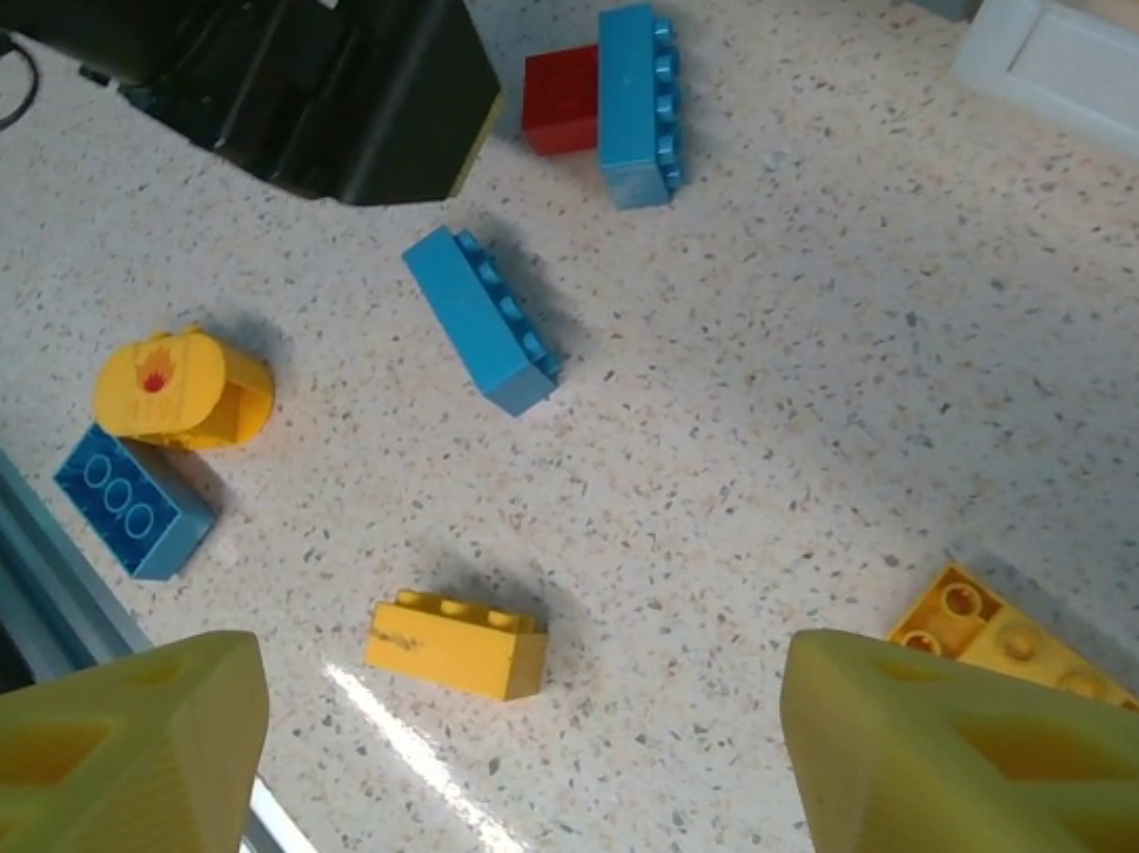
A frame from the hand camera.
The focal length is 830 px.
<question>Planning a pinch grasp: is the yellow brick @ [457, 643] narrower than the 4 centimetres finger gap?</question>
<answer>yes</answer>
